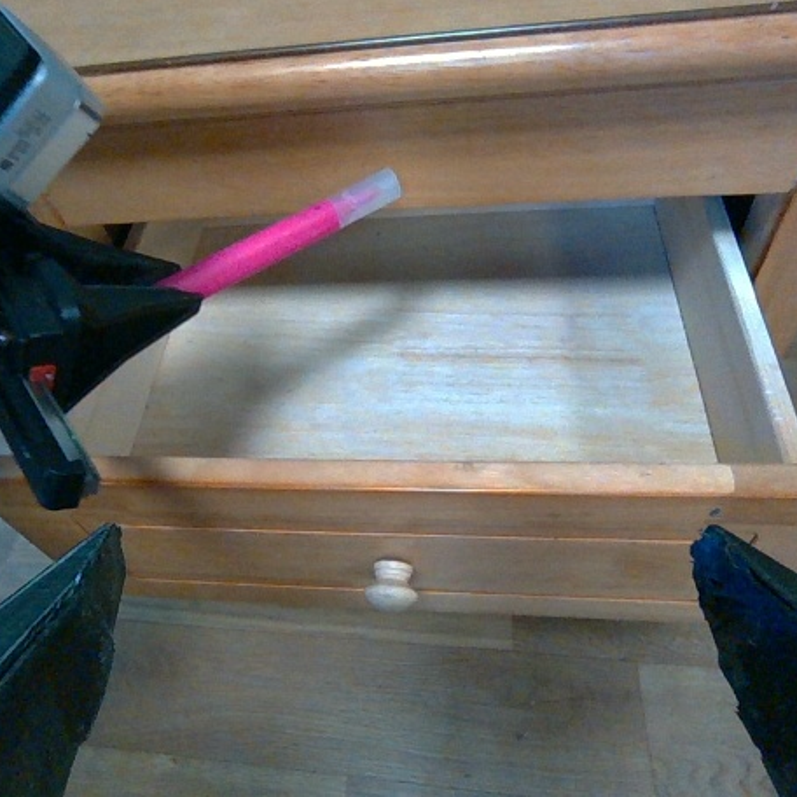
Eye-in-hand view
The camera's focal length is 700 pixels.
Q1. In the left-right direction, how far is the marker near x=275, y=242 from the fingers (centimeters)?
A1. left by 3.7 cm

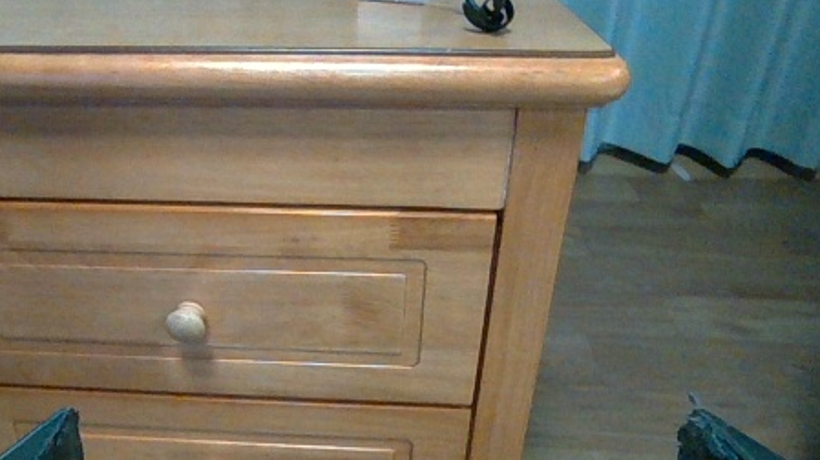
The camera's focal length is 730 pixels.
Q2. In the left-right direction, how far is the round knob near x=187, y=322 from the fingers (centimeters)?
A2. left by 8.3 cm

